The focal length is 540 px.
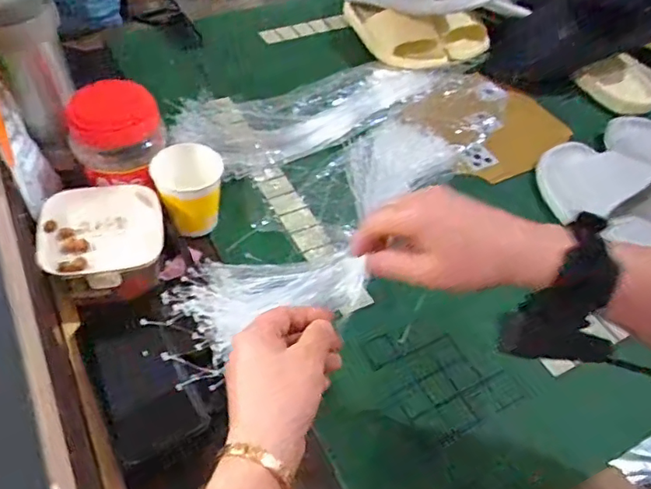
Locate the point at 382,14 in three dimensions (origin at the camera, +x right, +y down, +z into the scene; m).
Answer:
(0.087, -0.353, 0.835)

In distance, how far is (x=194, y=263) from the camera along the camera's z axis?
0.561 metres

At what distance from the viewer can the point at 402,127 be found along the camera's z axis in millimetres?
744

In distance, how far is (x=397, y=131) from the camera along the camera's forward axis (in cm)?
73.3

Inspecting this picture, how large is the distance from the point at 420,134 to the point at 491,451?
1.353ft

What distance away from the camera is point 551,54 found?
89.7 centimetres

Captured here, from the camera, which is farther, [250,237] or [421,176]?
[421,176]

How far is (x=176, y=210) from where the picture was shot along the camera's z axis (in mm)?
562

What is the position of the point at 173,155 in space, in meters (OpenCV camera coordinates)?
(-0.159, -0.093, 0.565)

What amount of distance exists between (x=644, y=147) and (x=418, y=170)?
1.103ft

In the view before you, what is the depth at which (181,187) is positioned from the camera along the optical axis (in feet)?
1.842

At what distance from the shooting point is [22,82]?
1.802 feet

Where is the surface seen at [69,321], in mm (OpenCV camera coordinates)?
(-247, 75, 523)

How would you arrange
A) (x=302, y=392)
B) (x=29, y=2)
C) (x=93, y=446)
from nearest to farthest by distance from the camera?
(x=302, y=392)
(x=93, y=446)
(x=29, y=2)

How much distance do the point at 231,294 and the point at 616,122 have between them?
60.1cm

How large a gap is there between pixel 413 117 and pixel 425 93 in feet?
0.157

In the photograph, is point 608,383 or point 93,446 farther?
point 608,383

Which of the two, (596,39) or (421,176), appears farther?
(596,39)

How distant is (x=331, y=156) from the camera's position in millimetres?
679

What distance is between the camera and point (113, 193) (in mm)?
553

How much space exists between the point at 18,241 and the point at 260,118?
354 mm

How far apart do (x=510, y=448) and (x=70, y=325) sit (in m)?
0.427

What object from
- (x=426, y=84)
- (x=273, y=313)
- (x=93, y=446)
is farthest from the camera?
(x=426, y=84)
